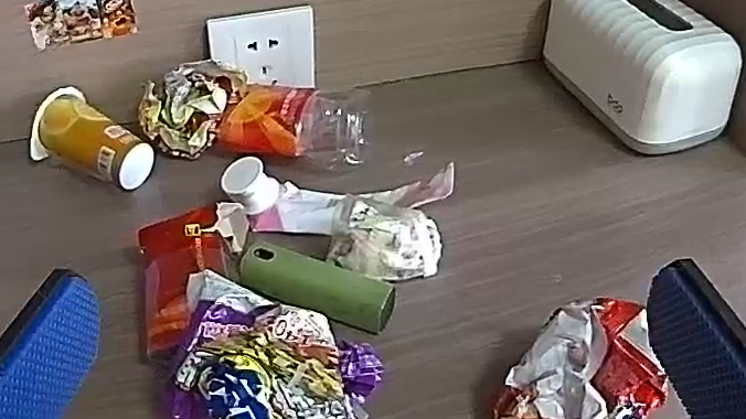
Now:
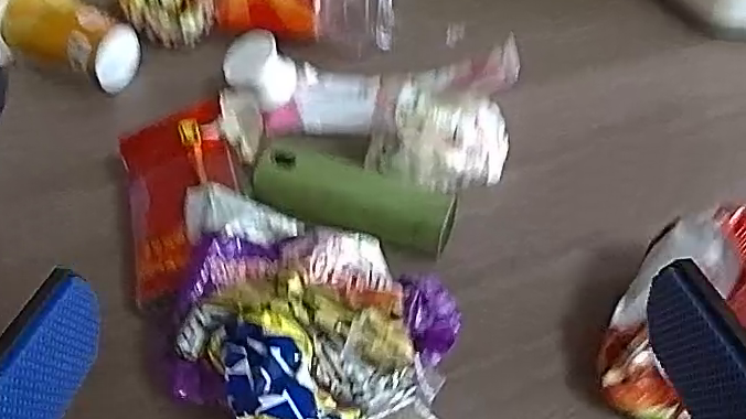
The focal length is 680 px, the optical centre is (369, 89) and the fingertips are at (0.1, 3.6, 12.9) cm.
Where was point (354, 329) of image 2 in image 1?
[300, 370]
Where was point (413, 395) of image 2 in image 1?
out of view
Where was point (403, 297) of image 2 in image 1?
[339, 353]
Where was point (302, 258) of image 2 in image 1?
[269, 323]
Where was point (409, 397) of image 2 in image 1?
out of view
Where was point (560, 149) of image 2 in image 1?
[490, 251]
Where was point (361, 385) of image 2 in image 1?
[304, 411]
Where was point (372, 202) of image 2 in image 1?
[329, 288]
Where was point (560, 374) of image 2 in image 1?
out of view
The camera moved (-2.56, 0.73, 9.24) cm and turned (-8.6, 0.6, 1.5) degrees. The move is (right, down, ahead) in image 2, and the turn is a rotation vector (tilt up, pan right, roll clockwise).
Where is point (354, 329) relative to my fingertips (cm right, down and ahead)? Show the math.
In image 1: (300, 370)
Lens distortion: too large to triangulate
Depth by eye: about 19.6 cm
Right of the camera: about -0.4 cm
Down from the camera: about 7.2 cm
From the fingertips = (right, down, depth) - fingertips = (-0.4, 7.2, 19.6) - (0.1, 3.6, 12.9) = (-0.5, 3.6, 6.7) cm
Would the fingertips close on that exact spot? no
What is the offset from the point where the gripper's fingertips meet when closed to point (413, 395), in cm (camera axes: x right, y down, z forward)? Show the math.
In image 1: out of view, so can't triangulate
Depth by eye: about 19.6 cm
Right of the camera: about 1.4 cm
Down from the camera: about 9.5 cm
From the fingertips = (right, down, depth) - fingertips = (1.4, 9.5, 19.6) - (0.1, 3.6, 12.9) = (1.3, 5.9, 6.7) cm
Would the fingertips close on that exact spot? no
